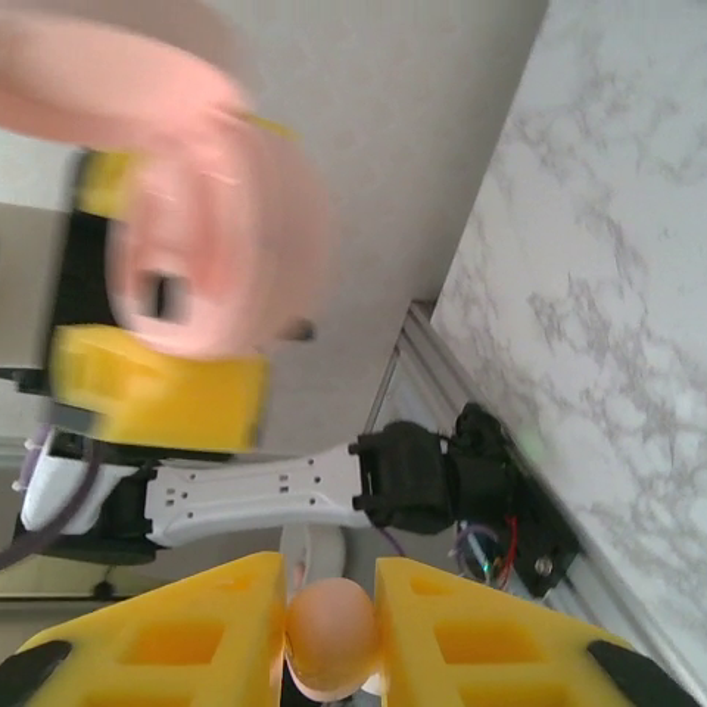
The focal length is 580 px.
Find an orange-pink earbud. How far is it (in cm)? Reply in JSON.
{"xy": [330, 635], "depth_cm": 8.3}
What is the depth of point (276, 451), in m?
0.865
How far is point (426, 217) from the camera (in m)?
0.723
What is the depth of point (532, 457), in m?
0.514
